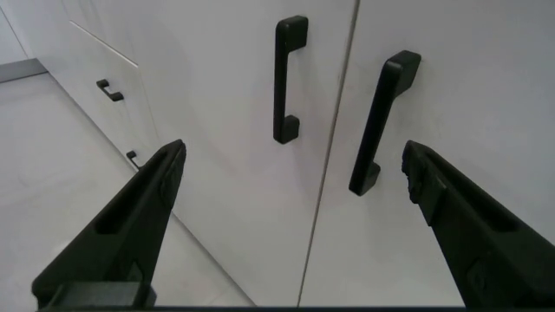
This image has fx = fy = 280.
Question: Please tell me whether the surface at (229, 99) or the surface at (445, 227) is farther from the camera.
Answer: surface at (229, 99)

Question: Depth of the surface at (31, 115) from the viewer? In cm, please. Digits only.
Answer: 130.8

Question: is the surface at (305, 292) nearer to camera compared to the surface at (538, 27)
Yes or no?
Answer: No

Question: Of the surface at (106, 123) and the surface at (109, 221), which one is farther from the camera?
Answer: surface at (106, 123)

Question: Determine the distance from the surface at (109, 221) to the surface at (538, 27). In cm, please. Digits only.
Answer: 17.2

